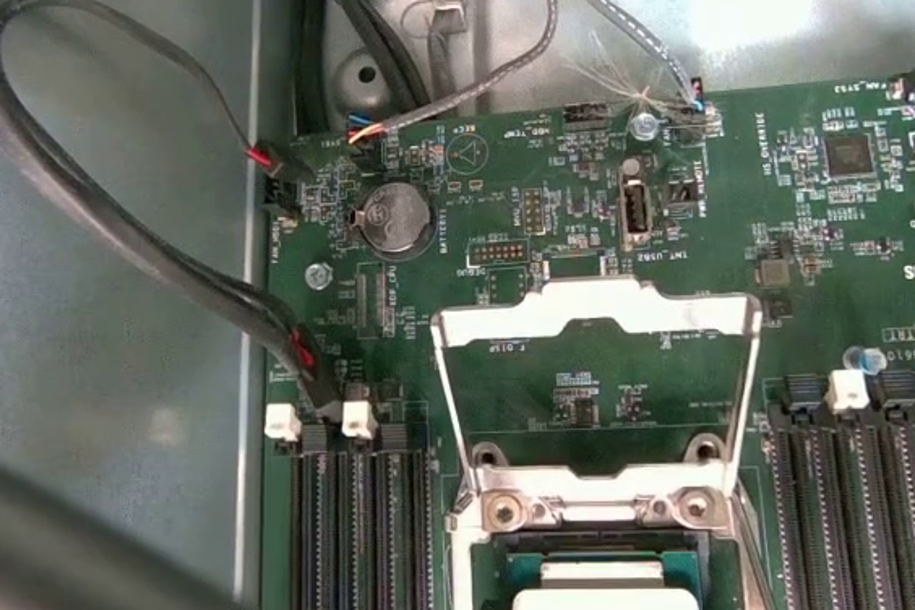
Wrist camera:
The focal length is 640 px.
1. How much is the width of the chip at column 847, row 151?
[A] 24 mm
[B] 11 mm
B
